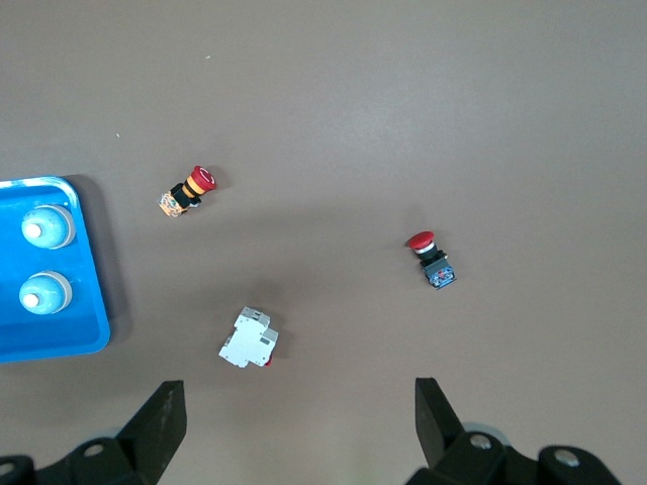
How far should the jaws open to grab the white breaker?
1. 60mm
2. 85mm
1
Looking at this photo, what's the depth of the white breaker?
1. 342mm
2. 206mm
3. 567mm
3
